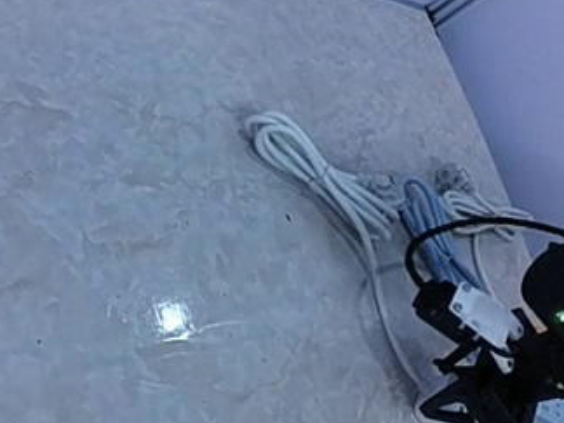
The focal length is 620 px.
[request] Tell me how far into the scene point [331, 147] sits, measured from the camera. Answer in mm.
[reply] Estimated at 621 millimeters.
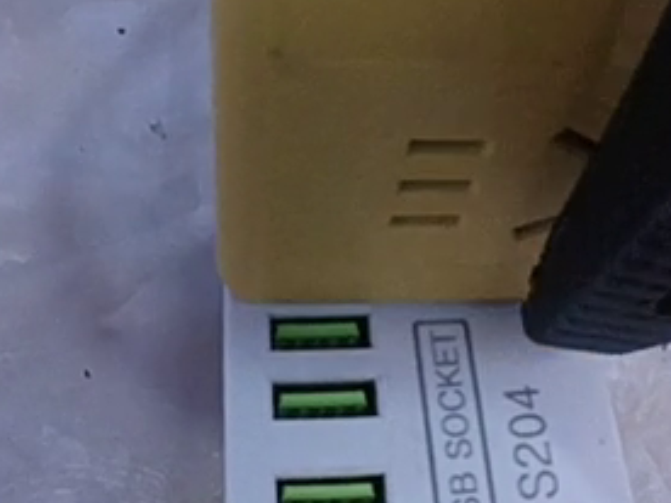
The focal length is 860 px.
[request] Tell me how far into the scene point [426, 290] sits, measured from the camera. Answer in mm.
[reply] Estimated at 104 millimeters.
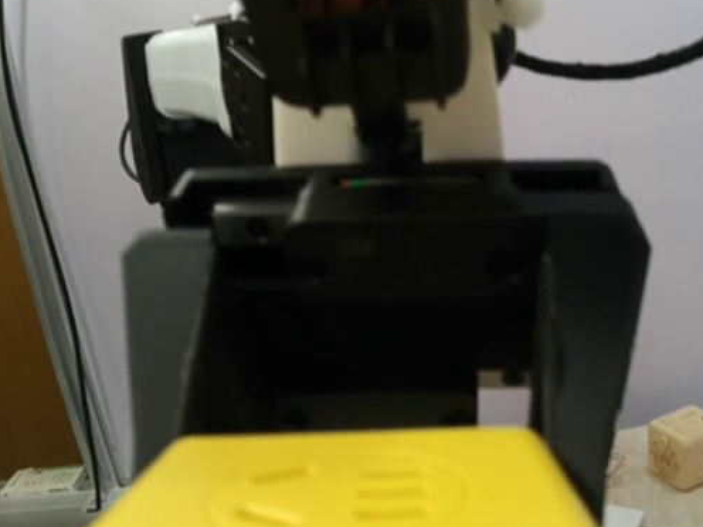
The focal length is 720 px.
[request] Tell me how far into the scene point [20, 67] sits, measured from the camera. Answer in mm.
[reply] Estimated at 708 millimeters.
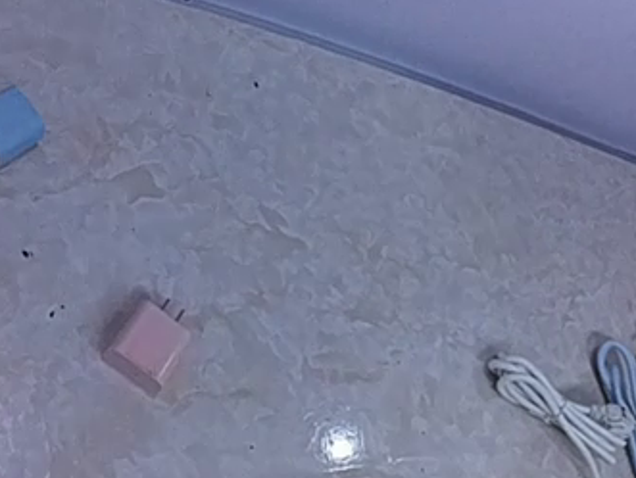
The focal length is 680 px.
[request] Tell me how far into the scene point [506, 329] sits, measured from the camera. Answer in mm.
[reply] Estimated at 631 millimeters.
